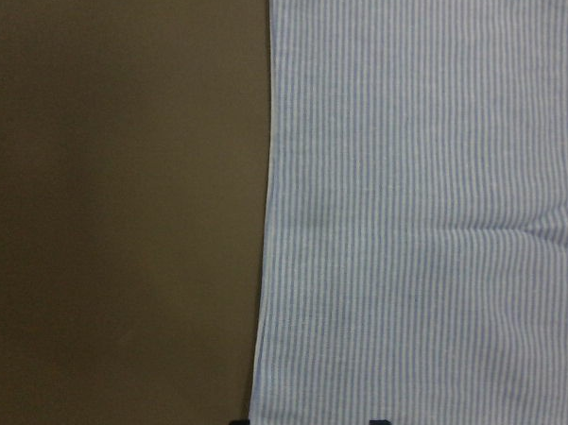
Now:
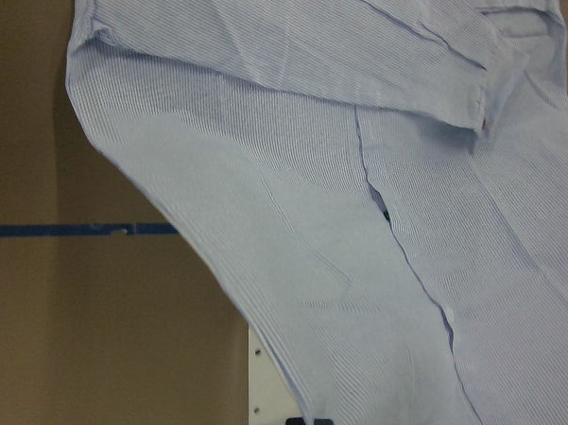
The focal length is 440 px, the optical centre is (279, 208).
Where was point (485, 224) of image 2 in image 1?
out of view
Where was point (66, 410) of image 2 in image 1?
out of view
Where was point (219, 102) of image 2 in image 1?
out of view
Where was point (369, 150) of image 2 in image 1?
out of view
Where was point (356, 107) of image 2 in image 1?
out of view
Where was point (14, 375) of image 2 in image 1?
out of view
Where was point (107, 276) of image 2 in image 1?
out of view
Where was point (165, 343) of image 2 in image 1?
out of view
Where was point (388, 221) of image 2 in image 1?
out of view
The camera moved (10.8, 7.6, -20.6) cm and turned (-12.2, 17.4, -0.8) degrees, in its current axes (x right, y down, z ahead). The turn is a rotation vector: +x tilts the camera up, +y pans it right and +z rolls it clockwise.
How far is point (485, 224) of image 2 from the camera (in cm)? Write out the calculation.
In image 1: out of view, so can't triangulate
Depth by eye ≈ 43.9 cm
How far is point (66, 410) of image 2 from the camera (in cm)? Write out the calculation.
In image 1: out of view, so can't triangulate
Depth by eye ≈ 37.7 cm
